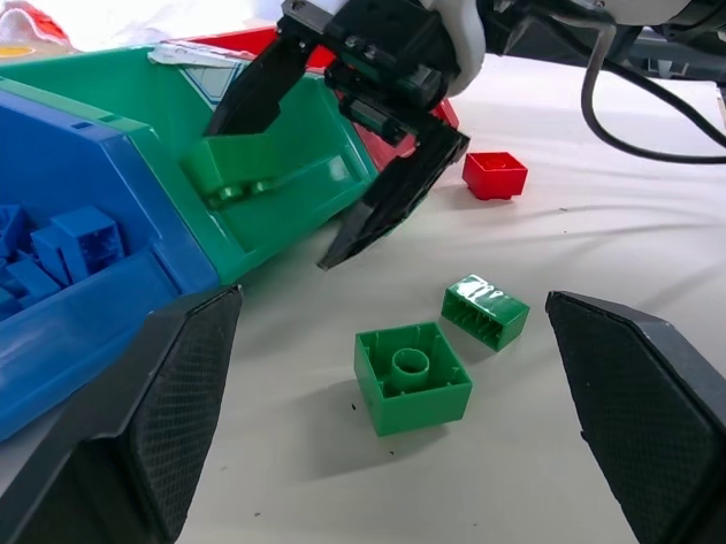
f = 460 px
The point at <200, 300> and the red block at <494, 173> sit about 0.255 m from each other.
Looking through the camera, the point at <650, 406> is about 0.068 m away.
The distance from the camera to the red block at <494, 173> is 0.298 m.
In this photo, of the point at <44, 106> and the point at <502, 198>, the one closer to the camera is the point at <44, 106>.
